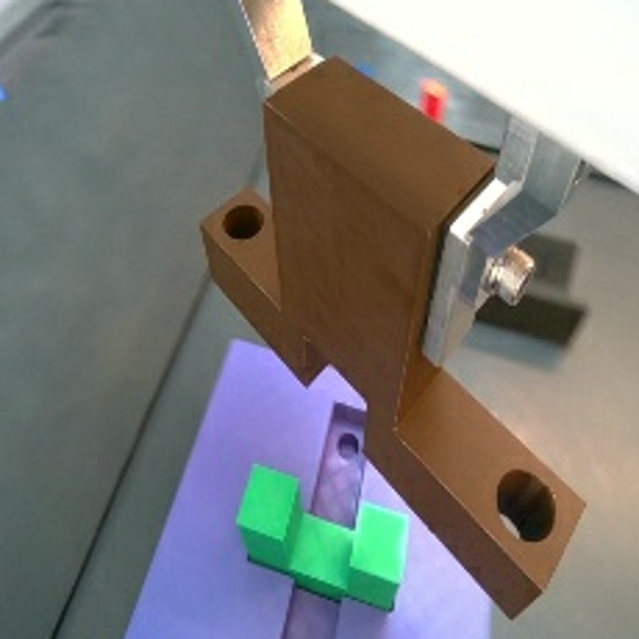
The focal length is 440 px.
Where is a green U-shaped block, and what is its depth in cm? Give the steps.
Location: (365, 562)
Edge pixels: (240, 512), (403, 569)
Size in the image = √((403 - 240)² + (569 - 512)²) = 173 px
Physical size ≈ 9.9 cm
Depth = focal length · physical size / size in the image = 440 · 9.9 / 173 = 25.2 cm
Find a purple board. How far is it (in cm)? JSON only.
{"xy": [206, 623], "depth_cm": 28.3}
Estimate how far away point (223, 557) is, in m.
0.302
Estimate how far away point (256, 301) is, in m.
0.217
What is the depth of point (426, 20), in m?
0.074
